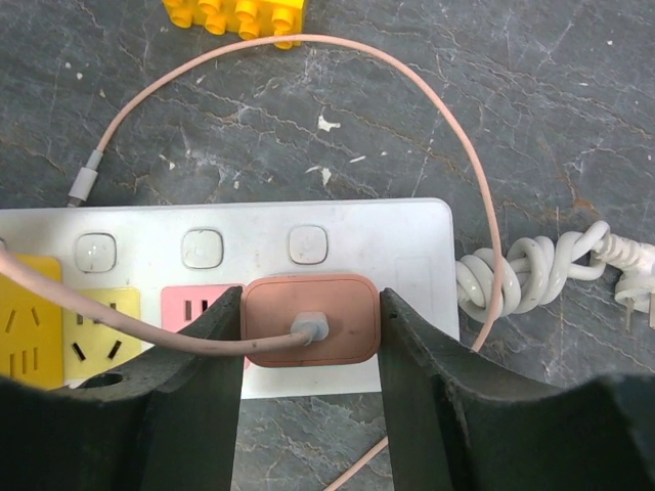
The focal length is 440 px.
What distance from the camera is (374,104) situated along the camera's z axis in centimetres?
21.6

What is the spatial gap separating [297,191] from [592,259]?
148 millimetres

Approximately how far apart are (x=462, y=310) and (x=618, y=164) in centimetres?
11.2

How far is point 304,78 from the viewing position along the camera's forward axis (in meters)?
0.214

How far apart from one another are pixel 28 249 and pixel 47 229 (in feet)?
0.034

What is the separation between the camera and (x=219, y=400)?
99 millimetres

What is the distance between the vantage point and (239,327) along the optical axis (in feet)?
0.414

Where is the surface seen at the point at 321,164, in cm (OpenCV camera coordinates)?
(-0.3, -3.9, 21.2)

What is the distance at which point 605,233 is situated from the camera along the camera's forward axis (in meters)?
0.210

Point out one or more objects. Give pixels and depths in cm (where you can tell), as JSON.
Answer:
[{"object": "coiled white cord", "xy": [540, 271]}, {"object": "pink plug", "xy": [310, 319], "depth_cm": 12.7}]

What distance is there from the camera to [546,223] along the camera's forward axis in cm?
22.1

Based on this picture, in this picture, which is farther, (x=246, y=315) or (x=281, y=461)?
(x=281, y=461)

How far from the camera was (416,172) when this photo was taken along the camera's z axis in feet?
0.709

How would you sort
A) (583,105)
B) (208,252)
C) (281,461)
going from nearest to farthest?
(208,252)
(281,461)
(583,105)

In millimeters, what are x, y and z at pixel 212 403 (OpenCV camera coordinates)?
(-24, 33, 92)

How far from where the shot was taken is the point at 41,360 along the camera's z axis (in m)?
0.152

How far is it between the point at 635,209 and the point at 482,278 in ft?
0.311

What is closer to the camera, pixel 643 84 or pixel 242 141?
pixel 242 141
